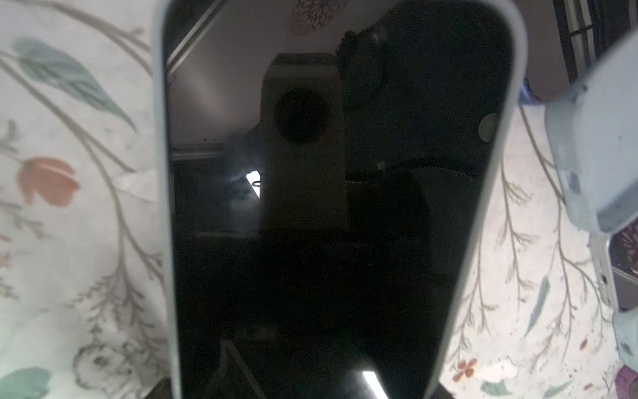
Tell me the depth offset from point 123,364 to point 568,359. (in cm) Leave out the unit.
10
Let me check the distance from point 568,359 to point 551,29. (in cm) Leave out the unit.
18
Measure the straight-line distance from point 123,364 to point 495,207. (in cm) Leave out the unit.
14
